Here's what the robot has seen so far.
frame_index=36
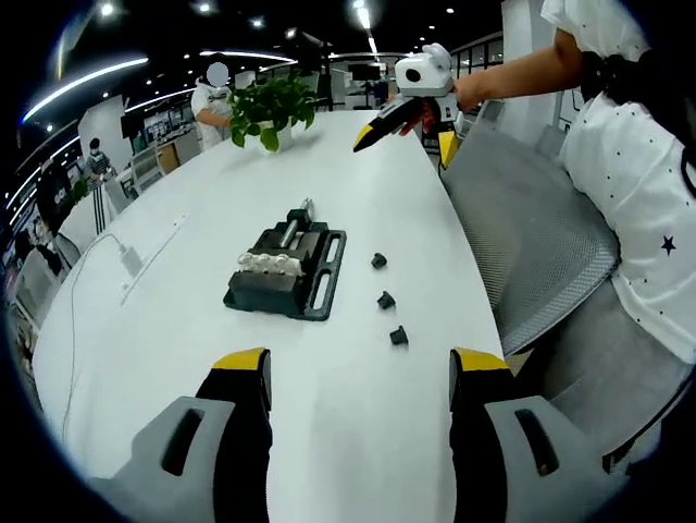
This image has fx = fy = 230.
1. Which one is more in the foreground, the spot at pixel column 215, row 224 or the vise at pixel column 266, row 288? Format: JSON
{"estimate": "vise at pixel column 266, row 288"}
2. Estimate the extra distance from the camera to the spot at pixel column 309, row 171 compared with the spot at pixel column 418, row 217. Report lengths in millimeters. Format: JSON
{"estimate_mm": 194}
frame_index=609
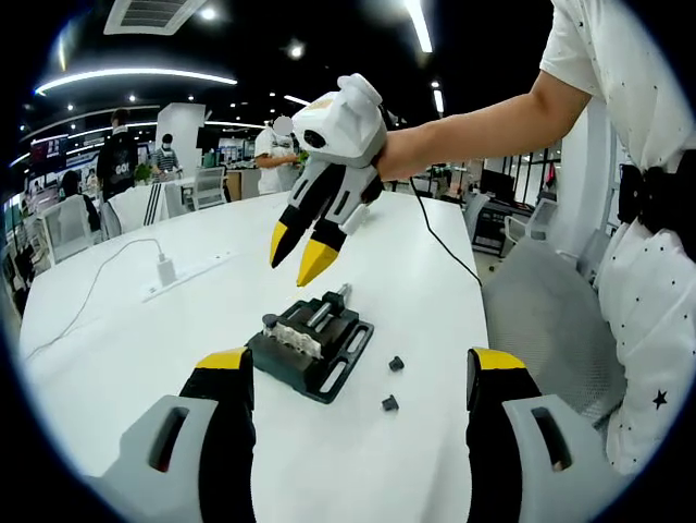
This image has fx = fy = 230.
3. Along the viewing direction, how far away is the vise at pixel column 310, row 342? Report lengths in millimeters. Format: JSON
{"estimate_mm": 241}
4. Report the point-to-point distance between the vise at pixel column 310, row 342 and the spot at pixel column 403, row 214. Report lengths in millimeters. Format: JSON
{"estimate_mm": 1036}
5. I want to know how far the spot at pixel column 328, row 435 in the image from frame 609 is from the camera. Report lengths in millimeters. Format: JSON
{"estimate_mm": 174}
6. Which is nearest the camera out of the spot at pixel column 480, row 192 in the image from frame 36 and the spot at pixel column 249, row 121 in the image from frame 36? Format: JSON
{"estimate": "spot at pixel column 480, row 192 in the image from frame 36"}
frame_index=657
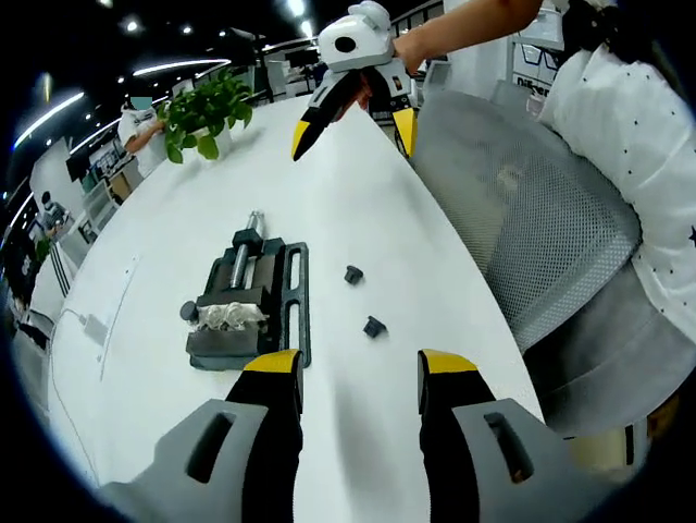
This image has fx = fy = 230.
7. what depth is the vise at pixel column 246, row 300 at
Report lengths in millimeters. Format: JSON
{"estimate_mm": 179}
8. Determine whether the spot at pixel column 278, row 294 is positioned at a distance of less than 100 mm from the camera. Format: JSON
{"estimate": false}
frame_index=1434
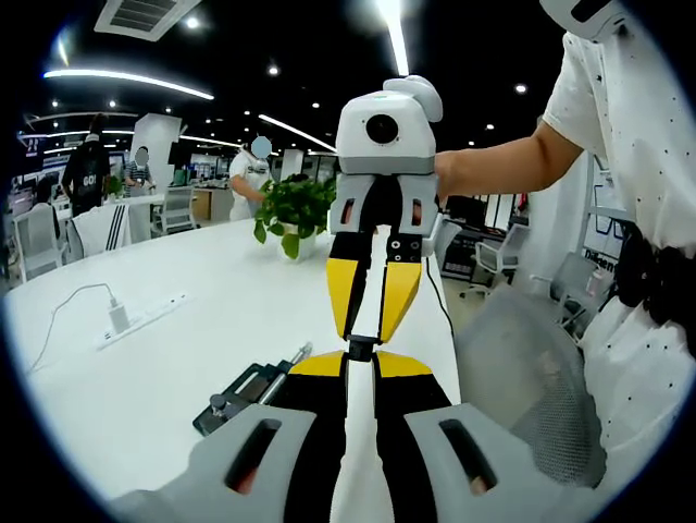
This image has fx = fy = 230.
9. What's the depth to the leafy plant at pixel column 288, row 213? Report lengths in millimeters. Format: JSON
{"estimate_mm": 730}
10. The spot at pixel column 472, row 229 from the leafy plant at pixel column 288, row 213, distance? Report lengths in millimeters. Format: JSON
{"estimate_mm": 2704}
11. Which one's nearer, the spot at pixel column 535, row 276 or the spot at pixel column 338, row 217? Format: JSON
{"estimate": "spot at pixel column 338, row 217"}
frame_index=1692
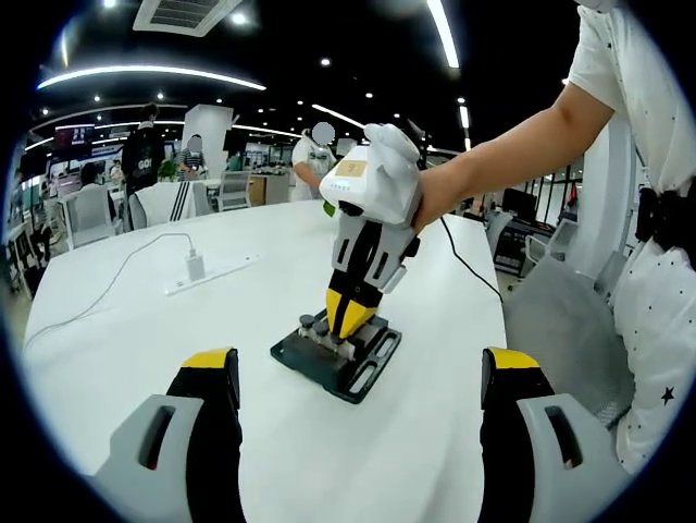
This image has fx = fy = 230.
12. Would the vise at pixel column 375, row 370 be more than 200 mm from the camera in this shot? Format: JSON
{"estimate": true}
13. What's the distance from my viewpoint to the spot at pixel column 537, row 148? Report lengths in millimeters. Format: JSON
{"estimate_mm": 174}
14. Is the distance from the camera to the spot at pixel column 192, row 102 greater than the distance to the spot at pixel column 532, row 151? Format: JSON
{"estimate": true}
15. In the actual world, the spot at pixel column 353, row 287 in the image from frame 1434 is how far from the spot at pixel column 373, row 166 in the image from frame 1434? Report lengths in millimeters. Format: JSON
{"estimate_mm": 98}
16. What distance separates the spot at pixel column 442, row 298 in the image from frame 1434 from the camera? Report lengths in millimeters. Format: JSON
{"estimate_mm": 660}
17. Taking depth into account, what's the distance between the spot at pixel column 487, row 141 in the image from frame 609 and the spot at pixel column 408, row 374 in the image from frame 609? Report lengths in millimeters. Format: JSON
{"estimate_mm": 299}
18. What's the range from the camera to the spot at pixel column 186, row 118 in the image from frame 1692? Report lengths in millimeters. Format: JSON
{"estimate_mm": 3845}
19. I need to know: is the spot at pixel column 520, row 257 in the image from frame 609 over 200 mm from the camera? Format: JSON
{"estimate": true}
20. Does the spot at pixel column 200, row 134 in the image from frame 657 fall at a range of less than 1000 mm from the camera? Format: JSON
{"estimate": true}
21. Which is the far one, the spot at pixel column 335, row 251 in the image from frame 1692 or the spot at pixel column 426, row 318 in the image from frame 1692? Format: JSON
{"estimate": "spot at pixel column 426, row 318 in the image from frame 1692"}
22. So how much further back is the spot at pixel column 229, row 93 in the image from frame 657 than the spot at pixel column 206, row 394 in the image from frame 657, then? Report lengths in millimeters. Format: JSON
{"estimate_mm": 341}
